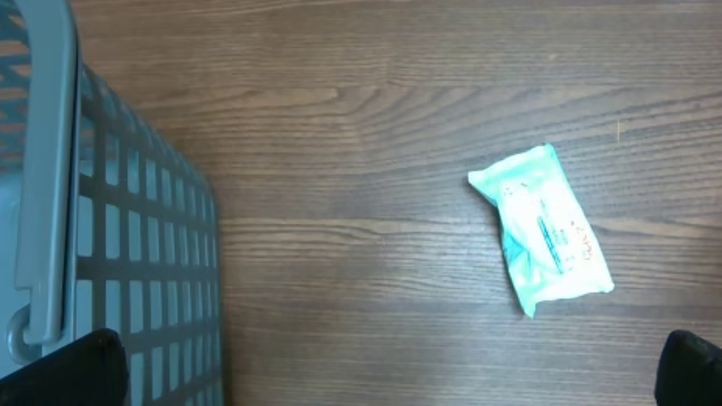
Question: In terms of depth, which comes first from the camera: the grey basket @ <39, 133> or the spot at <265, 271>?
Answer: Going with the grey basket @ <39, 133>.

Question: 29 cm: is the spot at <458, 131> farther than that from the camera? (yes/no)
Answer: yes

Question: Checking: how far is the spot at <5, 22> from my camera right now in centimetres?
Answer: Depth: 24.6 cm.

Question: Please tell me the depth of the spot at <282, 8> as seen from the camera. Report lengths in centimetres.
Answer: I'd estimate 49.1 cm.

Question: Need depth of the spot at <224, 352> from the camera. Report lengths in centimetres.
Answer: It's 44.6 cm away.

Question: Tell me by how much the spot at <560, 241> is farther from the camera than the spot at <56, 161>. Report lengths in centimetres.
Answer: It's 21.7 cm farther away.

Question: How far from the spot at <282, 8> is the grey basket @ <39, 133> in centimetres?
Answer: Roughly 35.3 cm.

